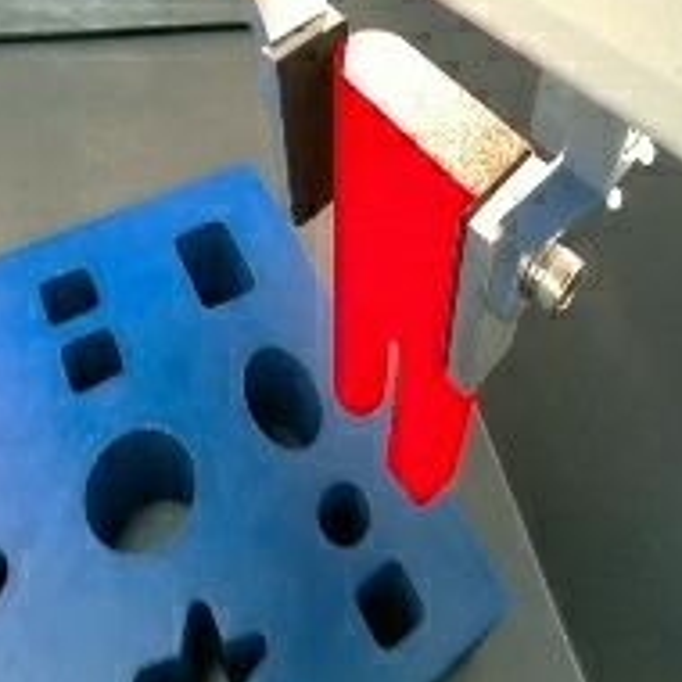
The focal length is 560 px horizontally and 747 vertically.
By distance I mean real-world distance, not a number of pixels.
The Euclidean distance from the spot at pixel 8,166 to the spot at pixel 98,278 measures 15.7 cm.
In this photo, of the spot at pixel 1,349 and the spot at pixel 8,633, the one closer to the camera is the spot at pixel 8,633.
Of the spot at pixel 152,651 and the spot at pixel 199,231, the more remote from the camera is the spot at pixel 199,231.
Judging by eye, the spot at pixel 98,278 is 27.7 cm from the camera.
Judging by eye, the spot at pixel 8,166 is 37.9 cm from the camera.
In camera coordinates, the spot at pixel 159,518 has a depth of 26.9 cm.
